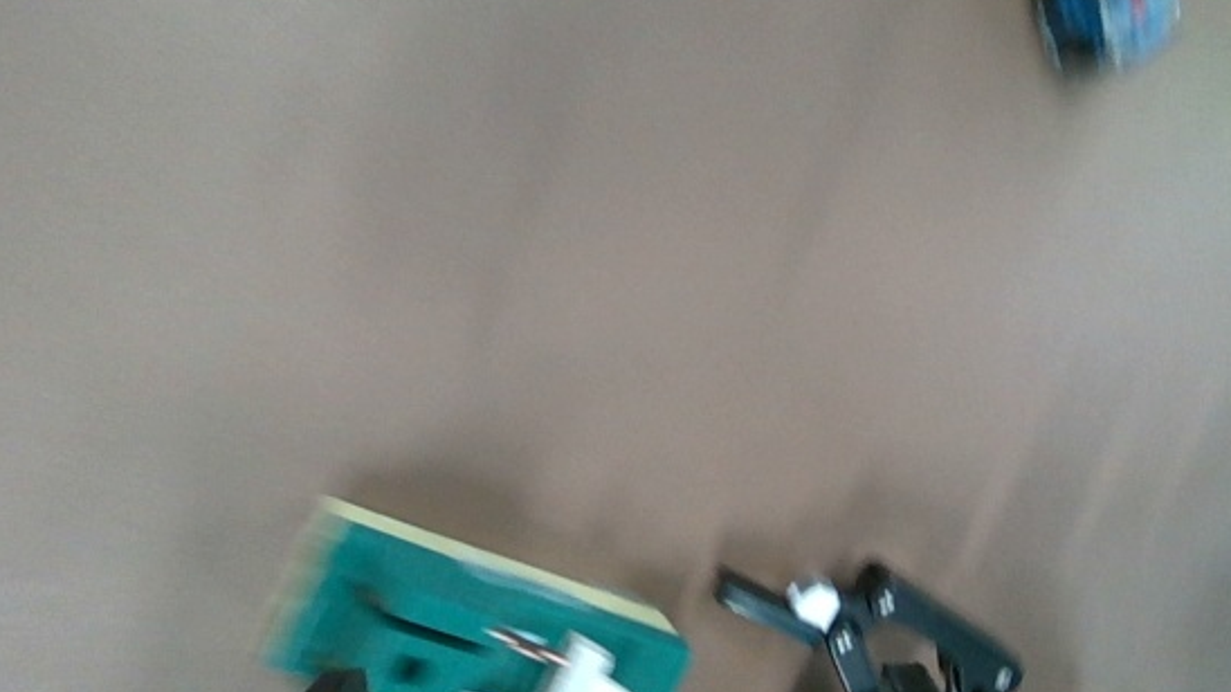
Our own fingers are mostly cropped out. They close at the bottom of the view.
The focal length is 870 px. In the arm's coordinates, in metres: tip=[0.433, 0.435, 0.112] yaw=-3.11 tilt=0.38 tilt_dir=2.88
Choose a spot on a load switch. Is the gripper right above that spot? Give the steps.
Load switch: pixel (443, 636)
Going straight down, the gripper lands at: (509, 481)
Gap right in the image ≈ -0.027 m
Gap up in the image ≈ -0.025 m
Image right, in the arm's axes = (cos(yaw), sin(yaw)) = (cos(-3.11), sin(-3.11)) = (-1.000, -0.032)
Image up, in the arm's axes = (-sin(yaw), cos(yaw)) = (0.032, -1.000)
Move = gap right × image right + gap up × image up = -0.027 × (-1.000, -0.032) + (-0.025) × (0.032, -1.000) = (0.026, 0.026) m
Target = tip + move = (0.433, 0.435) + (0.026, 0.026) = (0.459, 0.461) m
Length of the move = √(0.026² + 0.026²) = 0.037 m
Lined up (within 0.02 m)? 0.037 ≥ 0.02, so no
